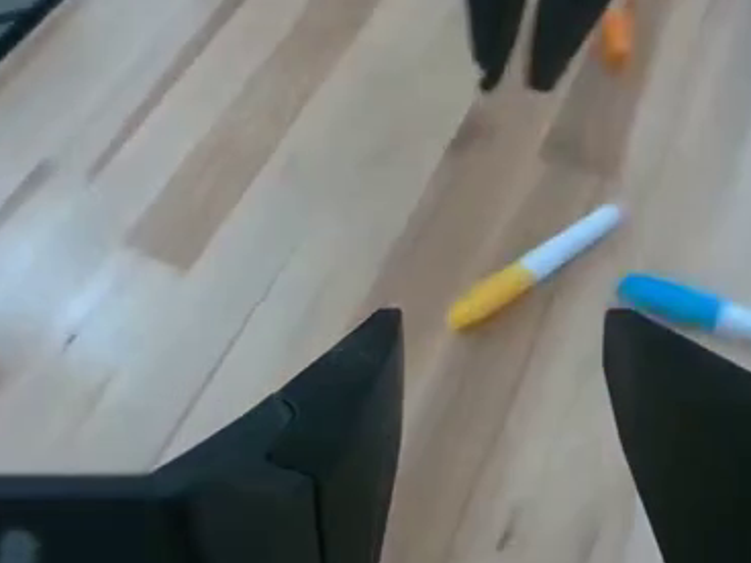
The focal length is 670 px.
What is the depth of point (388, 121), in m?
0.343
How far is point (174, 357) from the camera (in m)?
0.289
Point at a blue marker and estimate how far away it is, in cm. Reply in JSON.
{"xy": [668, 300], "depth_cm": 25.4}
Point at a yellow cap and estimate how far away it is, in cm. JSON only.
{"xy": [494, 292], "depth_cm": 27.0}
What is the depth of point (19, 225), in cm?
34.7
